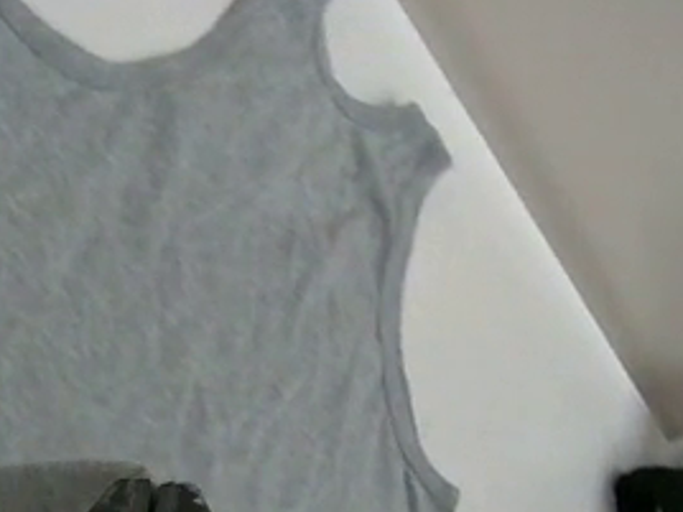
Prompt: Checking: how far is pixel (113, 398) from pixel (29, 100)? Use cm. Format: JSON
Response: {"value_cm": 13.4}

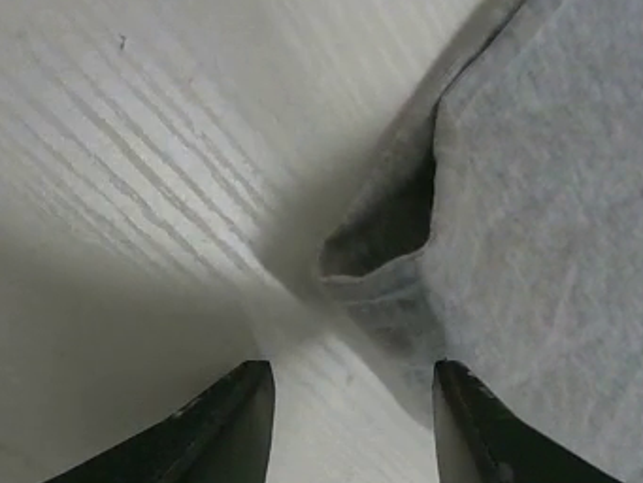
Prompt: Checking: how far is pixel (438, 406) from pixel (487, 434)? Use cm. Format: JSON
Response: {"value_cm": 4.6}

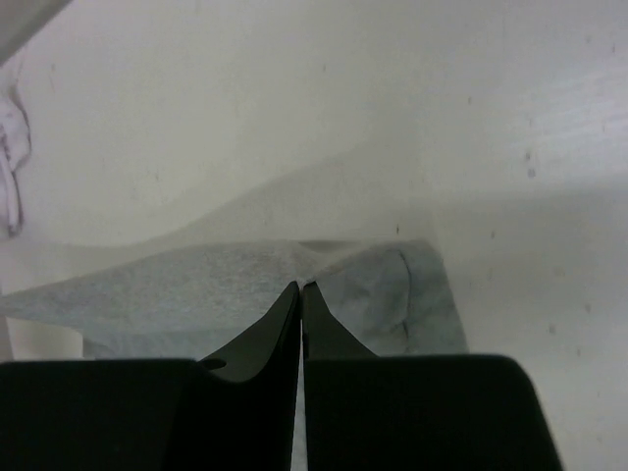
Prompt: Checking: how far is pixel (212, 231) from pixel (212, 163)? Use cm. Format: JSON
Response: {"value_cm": 5.5}

